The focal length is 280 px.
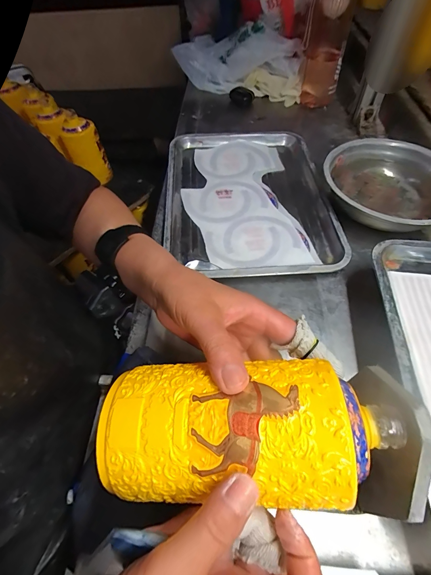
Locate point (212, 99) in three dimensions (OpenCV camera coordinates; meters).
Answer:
(-0.008, -0.463, 0.695)

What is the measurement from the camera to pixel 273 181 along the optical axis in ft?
1.62

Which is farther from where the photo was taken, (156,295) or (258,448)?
(156,295)

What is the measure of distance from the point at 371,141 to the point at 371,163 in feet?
0.12

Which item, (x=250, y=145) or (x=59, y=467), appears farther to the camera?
(x=250, y=145)

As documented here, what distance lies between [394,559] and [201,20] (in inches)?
46.78

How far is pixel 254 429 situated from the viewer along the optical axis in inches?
6.23

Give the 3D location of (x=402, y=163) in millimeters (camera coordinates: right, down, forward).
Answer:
(318, -211, 481)

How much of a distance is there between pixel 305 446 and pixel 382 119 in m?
0.68

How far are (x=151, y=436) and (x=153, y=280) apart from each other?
115 millimetres

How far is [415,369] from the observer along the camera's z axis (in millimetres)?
254

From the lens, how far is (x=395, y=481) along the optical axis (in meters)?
0.19

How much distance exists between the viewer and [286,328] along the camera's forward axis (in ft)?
0.73

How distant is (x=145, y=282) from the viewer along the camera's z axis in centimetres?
24.4

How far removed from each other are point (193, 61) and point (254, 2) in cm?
18.3

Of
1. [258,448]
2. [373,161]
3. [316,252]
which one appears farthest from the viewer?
[373,161]

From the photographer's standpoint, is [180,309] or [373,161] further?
[373,161]

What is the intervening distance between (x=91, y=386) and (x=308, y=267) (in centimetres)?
28.7

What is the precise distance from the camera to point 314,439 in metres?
0.15

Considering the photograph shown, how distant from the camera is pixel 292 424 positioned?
0.513ft

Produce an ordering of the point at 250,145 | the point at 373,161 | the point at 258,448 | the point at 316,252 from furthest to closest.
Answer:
the point at 250,145 → the point at 373,161 → the point at 316,252 → the point at 258,448

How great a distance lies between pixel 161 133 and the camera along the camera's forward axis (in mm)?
1894

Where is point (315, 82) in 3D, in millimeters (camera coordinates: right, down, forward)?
(230, -473, 651)
